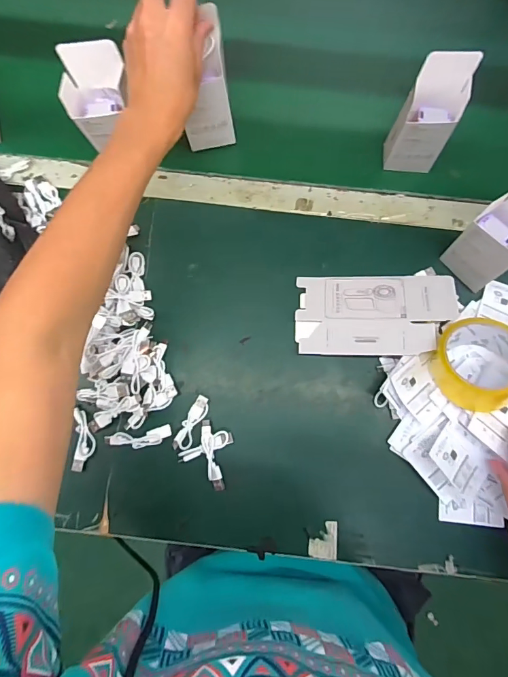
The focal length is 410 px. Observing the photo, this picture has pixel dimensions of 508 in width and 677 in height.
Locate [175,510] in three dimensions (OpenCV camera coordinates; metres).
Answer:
(-0.083, 0.185, 0.473)

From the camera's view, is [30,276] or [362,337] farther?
[362,337]

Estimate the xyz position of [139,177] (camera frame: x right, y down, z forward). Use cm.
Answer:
(-10.4, -15.0, 37.4)

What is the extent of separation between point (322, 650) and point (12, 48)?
2.950ft

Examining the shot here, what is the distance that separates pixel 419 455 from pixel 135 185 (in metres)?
0.41

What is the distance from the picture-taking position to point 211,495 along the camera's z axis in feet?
1.54

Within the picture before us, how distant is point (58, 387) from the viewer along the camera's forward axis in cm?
32.1

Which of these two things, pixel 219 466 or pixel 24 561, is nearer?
pixel 24 561

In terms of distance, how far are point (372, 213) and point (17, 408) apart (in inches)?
17.26

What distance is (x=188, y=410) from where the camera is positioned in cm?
48.7

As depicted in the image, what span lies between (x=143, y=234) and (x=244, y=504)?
34.5 centimetres

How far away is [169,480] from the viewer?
18.70 inches

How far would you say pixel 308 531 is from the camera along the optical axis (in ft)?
1.51

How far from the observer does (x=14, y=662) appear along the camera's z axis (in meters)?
0.23

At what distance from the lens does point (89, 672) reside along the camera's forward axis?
0.27 m

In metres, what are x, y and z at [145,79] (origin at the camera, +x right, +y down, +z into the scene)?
(-0.103, -0.248, 0.379)

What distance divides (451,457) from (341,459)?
11.8cm

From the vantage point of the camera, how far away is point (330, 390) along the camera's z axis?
1.596ft

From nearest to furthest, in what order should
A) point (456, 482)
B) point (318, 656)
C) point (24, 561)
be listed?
point (24, 561) → point (318, 656) → point (456, 482)

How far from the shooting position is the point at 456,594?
39.65 inches

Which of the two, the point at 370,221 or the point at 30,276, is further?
the point at 370,221

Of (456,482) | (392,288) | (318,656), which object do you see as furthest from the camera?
(392,288)

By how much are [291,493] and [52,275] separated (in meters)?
0.33
